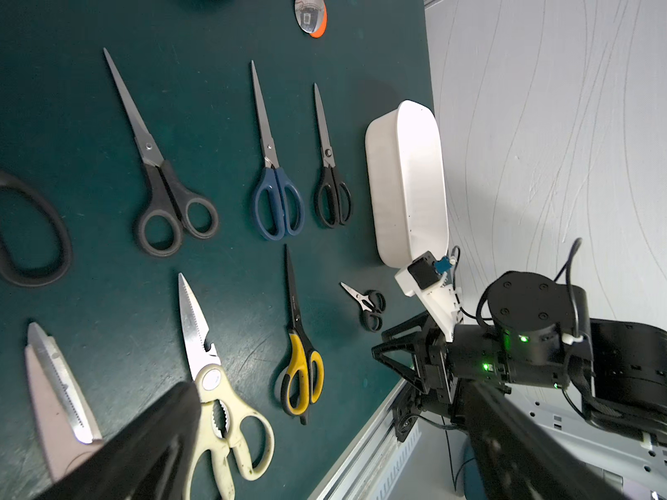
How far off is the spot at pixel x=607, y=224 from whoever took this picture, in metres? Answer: 0.552 metres
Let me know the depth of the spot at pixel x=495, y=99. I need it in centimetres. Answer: 61.9 centimetres
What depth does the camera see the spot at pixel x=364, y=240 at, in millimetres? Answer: 420 millimetres
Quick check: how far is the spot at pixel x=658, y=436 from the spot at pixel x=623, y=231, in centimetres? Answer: 46.8 centimetres
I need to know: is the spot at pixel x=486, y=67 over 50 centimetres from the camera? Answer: yes
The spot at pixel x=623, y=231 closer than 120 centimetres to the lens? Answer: yes
